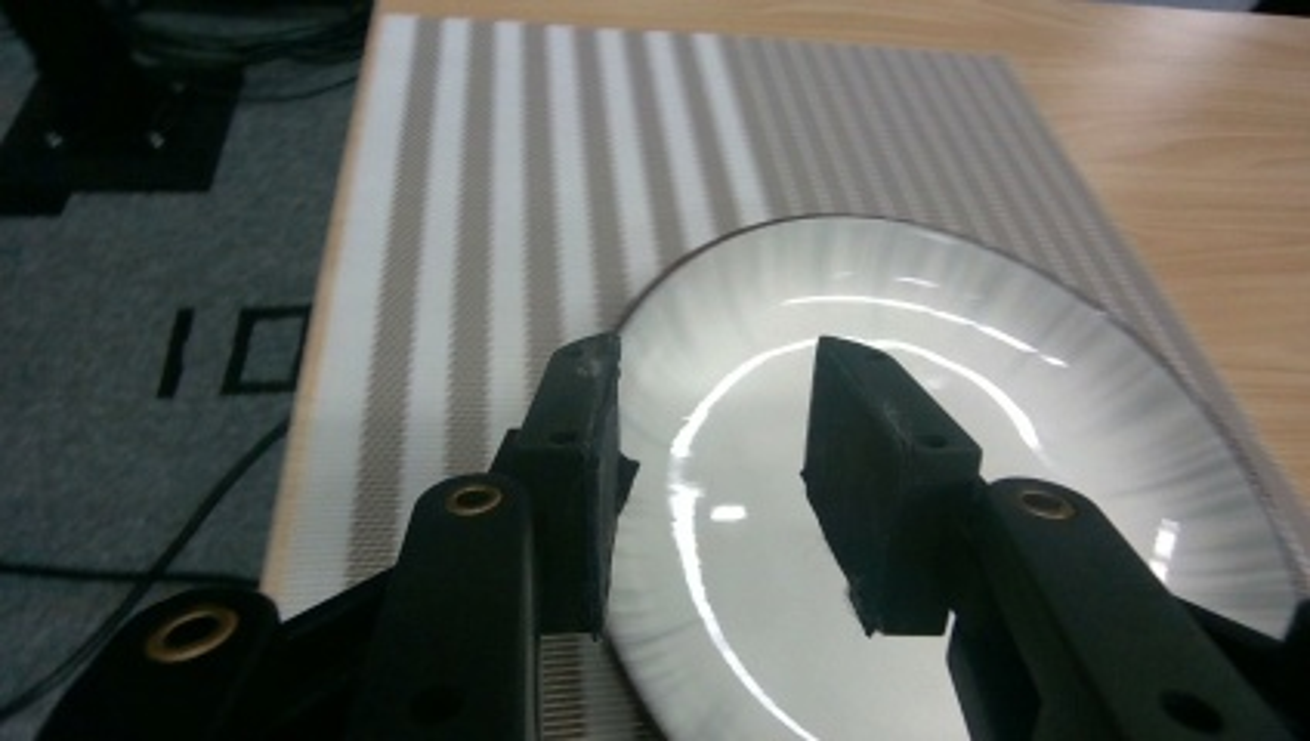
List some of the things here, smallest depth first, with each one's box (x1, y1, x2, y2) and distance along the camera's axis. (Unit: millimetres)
white plate: [609, 216, 1295, 741]; 164 mm
striped placemat: [266, 15, 1307, 738]; 245 mm

